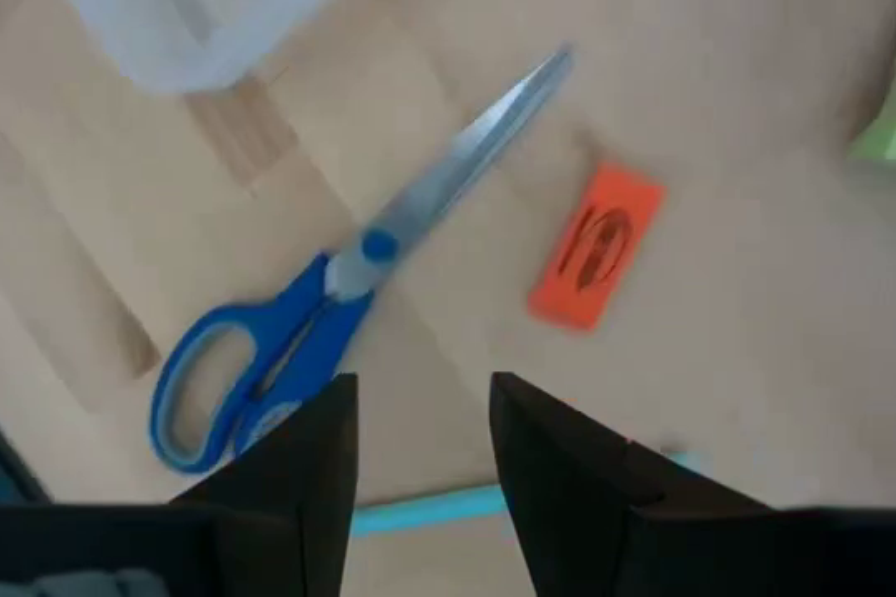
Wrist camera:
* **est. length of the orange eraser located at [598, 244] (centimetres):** 5.1
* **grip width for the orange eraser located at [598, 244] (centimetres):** 2.1
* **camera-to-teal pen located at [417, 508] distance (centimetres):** 19.6
